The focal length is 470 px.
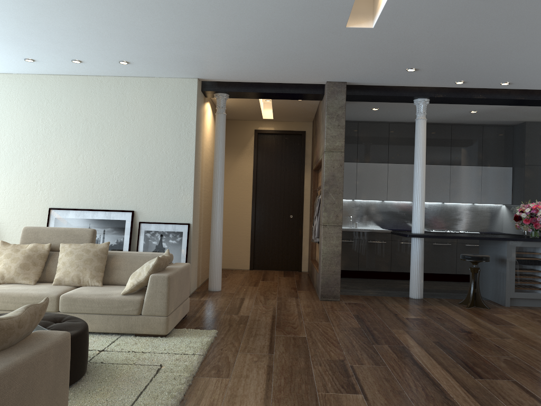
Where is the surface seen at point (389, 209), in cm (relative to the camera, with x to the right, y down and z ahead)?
(238, 12, 942)

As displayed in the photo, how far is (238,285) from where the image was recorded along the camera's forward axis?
293 inches

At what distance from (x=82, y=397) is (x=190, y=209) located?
374 cm

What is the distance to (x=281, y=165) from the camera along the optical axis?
31.0ft

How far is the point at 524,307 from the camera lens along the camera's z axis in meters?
6.32

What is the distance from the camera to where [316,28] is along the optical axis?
460cm

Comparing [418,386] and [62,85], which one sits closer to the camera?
[418,386]

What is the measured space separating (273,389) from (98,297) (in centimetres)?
198

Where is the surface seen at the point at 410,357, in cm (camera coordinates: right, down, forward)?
(118, 130, 395)

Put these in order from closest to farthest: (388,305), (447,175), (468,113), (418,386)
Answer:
(418,386)
(388,305)
(468,113)
(447,175)

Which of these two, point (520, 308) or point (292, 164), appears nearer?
point (520, 308)

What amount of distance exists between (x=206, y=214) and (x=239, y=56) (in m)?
2.94

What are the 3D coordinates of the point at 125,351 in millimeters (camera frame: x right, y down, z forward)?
(-1178, 1203, 3804)

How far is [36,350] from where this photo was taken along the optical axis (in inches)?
77.0

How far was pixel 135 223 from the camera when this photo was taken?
6.46 meters

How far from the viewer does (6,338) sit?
1.89 meters

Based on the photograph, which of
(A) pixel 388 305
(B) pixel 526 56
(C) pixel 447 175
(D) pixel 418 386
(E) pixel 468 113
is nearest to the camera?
(D) pixel 418 386

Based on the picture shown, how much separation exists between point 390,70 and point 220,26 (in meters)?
2.35

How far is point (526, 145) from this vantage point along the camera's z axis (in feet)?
28.2

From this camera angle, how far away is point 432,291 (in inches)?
295

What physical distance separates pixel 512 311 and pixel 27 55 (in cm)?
691

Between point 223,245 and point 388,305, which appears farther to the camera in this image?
point 223,245

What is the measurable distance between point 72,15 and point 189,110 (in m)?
2.22
